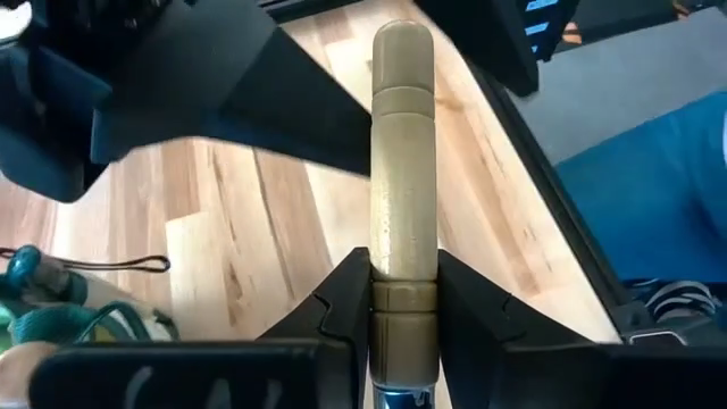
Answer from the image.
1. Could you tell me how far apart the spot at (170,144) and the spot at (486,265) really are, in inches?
12 inches
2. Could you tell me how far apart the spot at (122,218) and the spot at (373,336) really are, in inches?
13 inches
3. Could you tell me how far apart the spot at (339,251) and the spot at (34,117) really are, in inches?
9 inches
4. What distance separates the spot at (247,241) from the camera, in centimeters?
31 centimeters
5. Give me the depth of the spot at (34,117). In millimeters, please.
93 millimeters
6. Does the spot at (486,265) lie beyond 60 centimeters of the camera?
No
